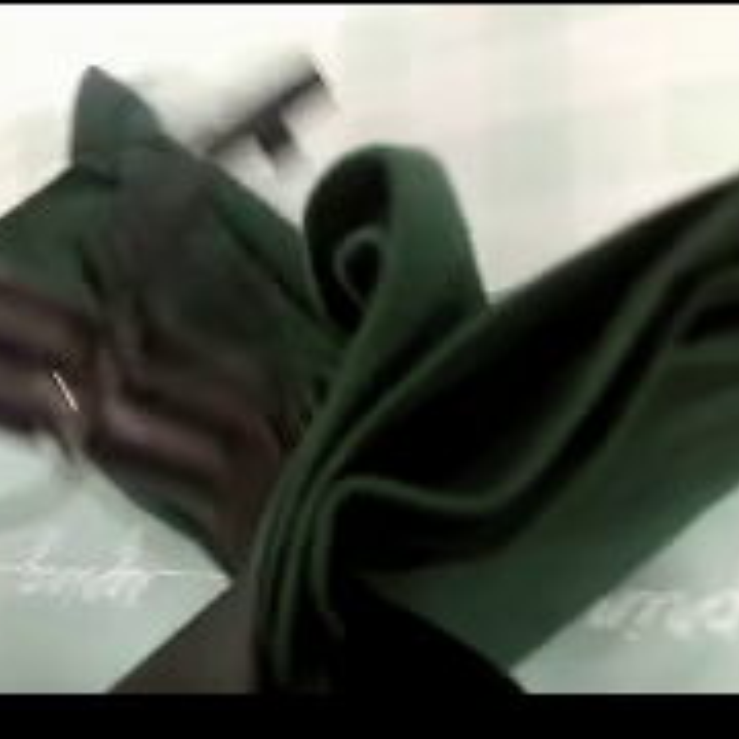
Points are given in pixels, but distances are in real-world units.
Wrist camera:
Euclidean the spot at (240,96)–the spot at (621,658) = 34.9 cm.
depth to the spot at (281,92) = 51.3 cm.
lens-to-spot at (240,96) distance = 52.6 cm.
distance camera to the spot at (14,178) = 60.0 cm.
the spot at (14,178) to the spot at (281,92) straight line = 20.4 cm.
